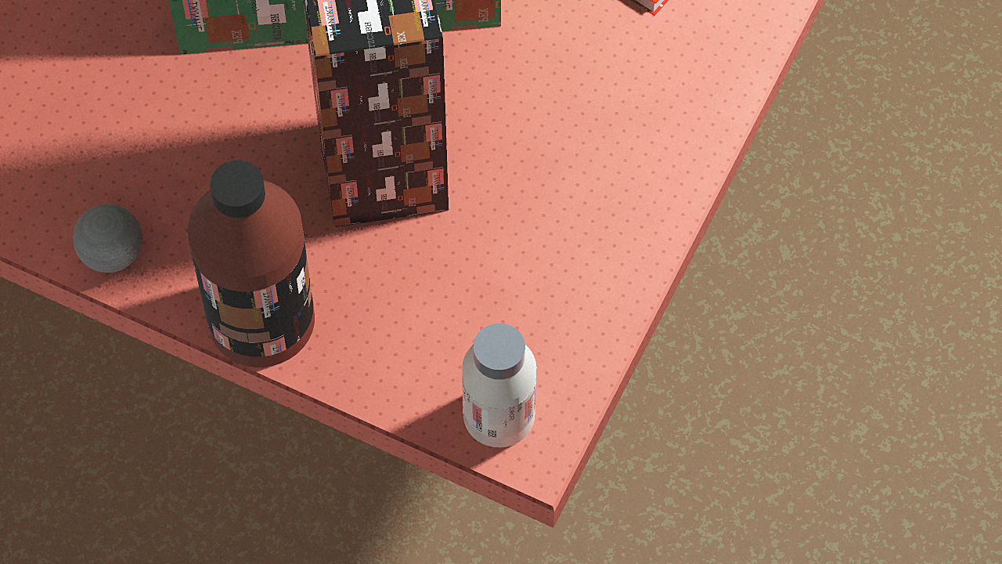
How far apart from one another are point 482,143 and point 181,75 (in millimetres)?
204

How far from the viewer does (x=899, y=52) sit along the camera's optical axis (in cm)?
239.5

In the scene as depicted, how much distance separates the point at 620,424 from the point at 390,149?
2.423 ft

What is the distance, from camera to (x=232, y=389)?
223.2 centimetres

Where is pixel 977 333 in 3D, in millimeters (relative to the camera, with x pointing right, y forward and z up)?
(425, 2259, -46)

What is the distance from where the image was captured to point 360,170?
1.54 m

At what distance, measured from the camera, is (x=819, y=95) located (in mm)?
2373

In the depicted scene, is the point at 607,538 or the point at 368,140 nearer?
the point at 368,140

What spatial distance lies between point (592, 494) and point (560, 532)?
0.148 feet

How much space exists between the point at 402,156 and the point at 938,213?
0.90 metres

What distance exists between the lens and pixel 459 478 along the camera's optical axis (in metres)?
1.54

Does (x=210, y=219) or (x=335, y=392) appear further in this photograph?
(x=335, y=392)

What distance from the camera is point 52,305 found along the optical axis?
2269 mm

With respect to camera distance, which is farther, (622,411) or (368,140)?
(622,411)

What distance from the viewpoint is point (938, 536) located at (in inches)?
85.40

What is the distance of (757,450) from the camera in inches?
86.85

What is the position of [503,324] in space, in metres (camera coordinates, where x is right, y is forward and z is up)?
(0.002, 1.465, -0.025)
